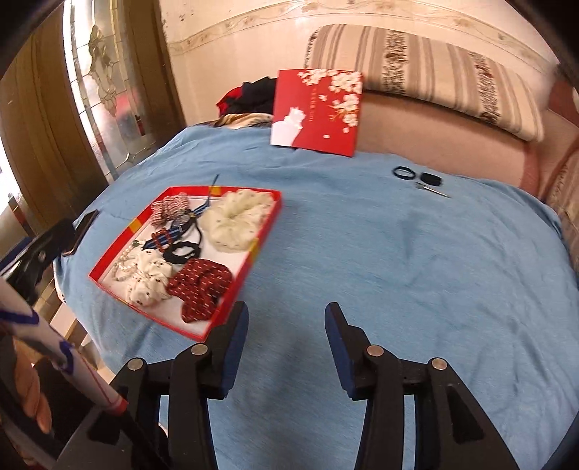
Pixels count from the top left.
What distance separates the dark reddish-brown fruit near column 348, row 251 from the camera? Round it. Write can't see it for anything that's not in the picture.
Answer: can't see it
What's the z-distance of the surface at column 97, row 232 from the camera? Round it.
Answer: The photo places the surface at column 97, row 232 at a depth of 0.39 meters.
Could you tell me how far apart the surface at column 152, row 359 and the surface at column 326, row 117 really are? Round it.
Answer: The actual distance between the surface at column 152, row 359 and the surface at column 326, row 117 is close to 0.60 meters.
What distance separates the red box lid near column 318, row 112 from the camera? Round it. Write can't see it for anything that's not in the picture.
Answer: From the lens, the red box lid near column 318, row 112 is about 0.48 meters away.
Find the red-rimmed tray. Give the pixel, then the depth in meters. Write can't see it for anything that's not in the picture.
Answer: column 253, row 253, 0.29 meters
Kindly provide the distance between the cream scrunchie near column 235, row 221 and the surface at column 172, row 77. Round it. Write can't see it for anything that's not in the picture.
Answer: The distance from the cream scrunchie near column 235, row 221 to the surface at column 172, row 77 is 1.21 meters.
